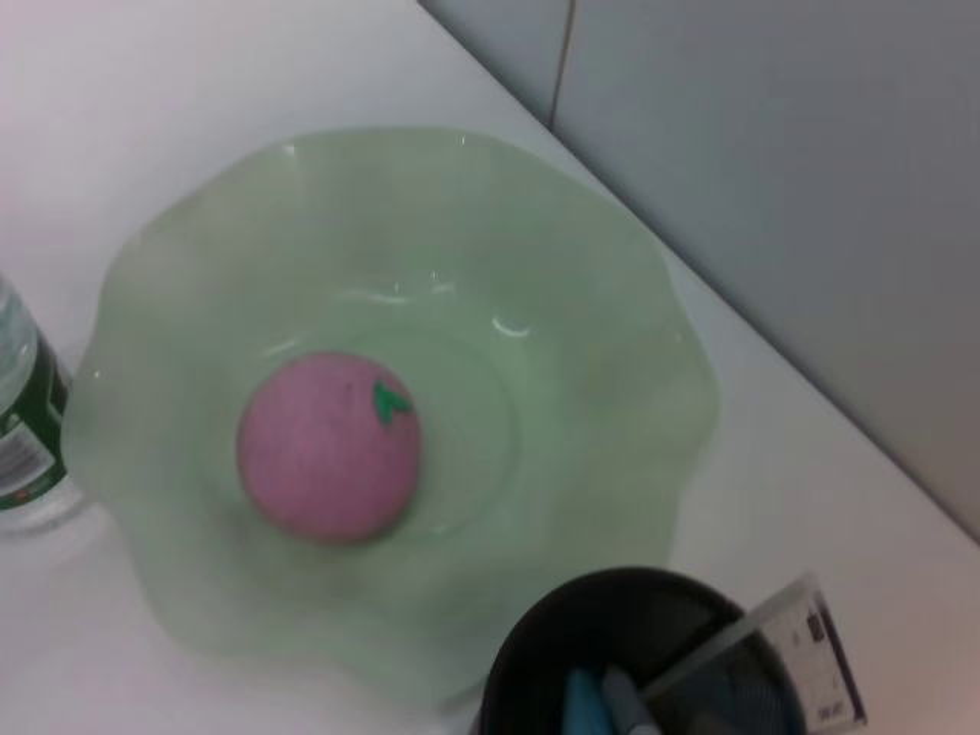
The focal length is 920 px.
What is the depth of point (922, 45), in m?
0.279
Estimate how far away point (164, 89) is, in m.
0.438
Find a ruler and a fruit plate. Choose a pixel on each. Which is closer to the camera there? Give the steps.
Ruler: at (766, 634), depth: about 22.7 cm
Fruit plate: at (645, 354), depth: about 35.4 cm
Compare the depths: 22.7 < 35.4
Answer: ruler
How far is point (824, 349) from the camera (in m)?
0.386
